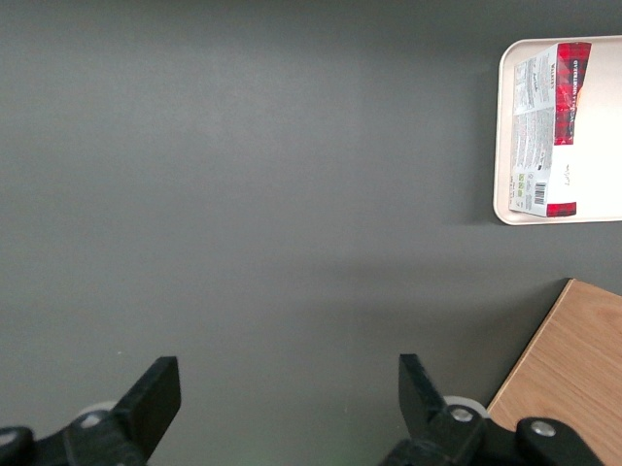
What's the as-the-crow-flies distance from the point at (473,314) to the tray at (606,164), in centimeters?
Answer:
~30.2 cm
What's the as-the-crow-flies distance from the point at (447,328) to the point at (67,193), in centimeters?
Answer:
~63.6 cm
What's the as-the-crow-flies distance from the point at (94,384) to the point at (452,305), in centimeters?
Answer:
~61.2 cm
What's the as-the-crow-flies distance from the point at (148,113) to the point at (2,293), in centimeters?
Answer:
~37.8 cm
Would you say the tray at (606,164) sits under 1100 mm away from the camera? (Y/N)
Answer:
Y
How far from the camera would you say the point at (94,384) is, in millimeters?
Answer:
~633 mm
